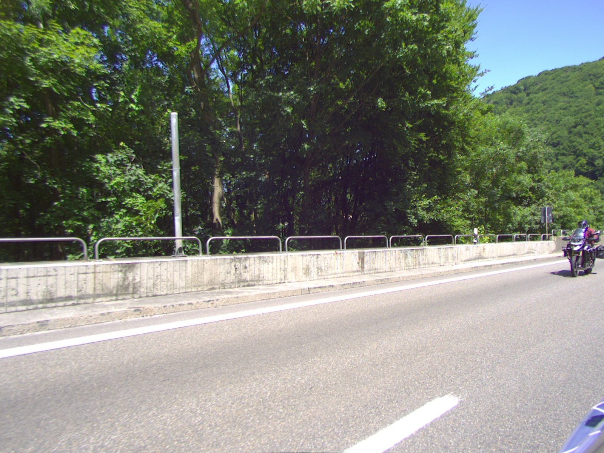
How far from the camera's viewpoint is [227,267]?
811 cm

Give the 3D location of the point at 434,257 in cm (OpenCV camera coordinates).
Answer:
(476, 108, 1343)

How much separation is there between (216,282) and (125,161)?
4.83 metres

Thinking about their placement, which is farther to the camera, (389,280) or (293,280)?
(389,280)

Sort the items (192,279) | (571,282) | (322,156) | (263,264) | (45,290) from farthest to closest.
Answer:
1. (322,156)
2. (571,282)
3. (263,264)
4. (192,279)
5. (45,290)

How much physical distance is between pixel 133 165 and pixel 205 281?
6.33m

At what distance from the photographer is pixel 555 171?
124 ft

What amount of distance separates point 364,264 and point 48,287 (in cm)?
764

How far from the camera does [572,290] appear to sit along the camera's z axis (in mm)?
9032

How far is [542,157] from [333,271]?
38284 millimetres

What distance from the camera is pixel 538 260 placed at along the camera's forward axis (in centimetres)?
1773

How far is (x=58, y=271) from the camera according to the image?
611 centimetres

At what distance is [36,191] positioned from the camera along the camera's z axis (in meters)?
16.5

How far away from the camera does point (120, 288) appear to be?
6.71 m

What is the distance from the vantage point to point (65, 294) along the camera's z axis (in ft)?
20.2

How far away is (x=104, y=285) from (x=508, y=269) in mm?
13275

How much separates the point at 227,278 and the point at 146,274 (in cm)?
171

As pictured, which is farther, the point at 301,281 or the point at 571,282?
the point at 571,282

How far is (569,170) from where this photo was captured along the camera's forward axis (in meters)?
45.2

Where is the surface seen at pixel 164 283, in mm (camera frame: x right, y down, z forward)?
(-2645, 1056, 7209)

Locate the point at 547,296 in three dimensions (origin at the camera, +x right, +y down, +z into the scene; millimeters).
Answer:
(5324, 1463, 8113)

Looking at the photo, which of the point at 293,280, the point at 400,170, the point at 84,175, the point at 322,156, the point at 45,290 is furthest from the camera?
the point at 400,170

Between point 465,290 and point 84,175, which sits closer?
point 465,290
